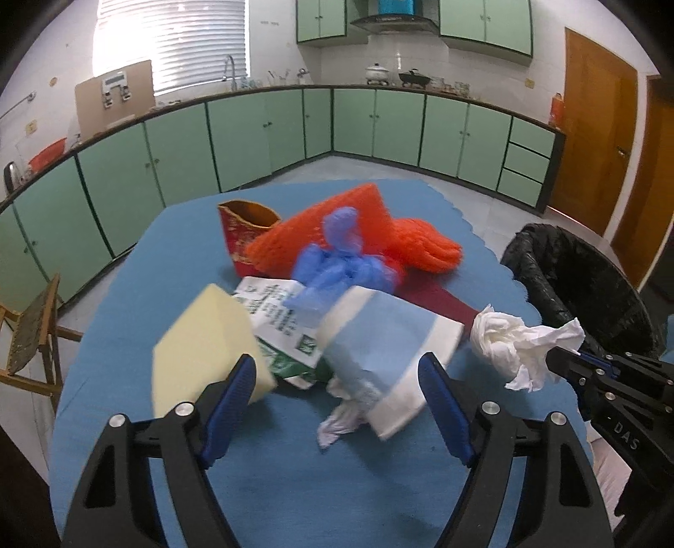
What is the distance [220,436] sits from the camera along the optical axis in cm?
6.7

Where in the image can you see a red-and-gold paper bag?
[244, 228]

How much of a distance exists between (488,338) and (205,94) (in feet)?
7.410

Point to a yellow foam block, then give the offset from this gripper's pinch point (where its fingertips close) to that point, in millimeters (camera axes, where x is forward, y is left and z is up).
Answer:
[202, 354], offset (1, 77, -4)

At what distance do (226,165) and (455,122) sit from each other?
1732 millimetres

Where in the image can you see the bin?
(577,291)

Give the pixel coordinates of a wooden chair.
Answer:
[30,337]

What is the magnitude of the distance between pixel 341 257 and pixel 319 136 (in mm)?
2368

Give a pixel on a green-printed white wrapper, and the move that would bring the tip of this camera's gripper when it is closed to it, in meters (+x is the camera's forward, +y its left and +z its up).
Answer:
(282, 329), offset (0.056, 0.040, 0.004)

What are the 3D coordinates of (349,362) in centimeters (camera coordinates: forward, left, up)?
(13.6, -0.7, -4.1)

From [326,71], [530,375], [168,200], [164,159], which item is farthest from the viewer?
[326,71]

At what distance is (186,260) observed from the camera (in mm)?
303

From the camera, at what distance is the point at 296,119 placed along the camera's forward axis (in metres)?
1.787

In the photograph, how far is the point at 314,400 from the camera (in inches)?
6.88

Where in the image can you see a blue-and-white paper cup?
(388, 346)

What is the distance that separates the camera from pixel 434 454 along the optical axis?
0.141 meters

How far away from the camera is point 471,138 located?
61.37 inches

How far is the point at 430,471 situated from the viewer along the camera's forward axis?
0.433 feet

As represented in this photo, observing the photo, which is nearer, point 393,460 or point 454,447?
point 454,447

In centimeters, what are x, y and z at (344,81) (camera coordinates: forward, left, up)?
(219.9, -8.5, 228.0)

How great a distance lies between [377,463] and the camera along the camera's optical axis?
0.458ft

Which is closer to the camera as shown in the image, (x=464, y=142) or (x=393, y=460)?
(x=393, y=460)

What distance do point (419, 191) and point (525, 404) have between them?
0.407 m
